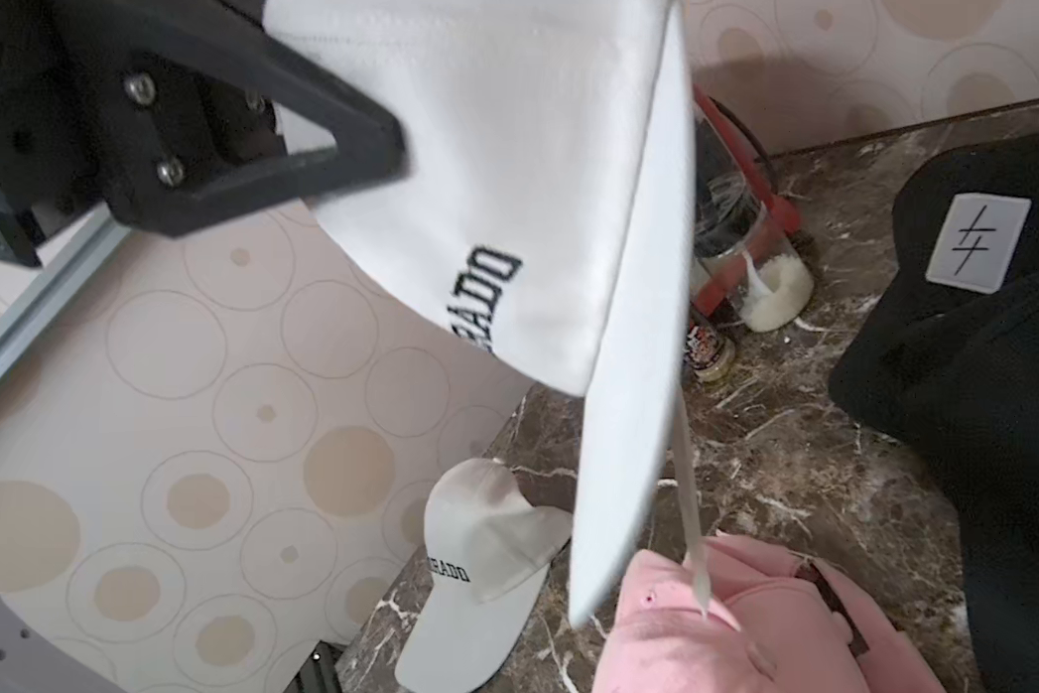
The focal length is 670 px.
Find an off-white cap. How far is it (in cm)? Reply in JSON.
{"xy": [494, 542], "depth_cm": 54.6}
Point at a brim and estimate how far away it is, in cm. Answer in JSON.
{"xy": [613, 405], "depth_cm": 16.4}
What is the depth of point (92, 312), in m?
0.644
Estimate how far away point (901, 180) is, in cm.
55.8
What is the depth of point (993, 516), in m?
0.303
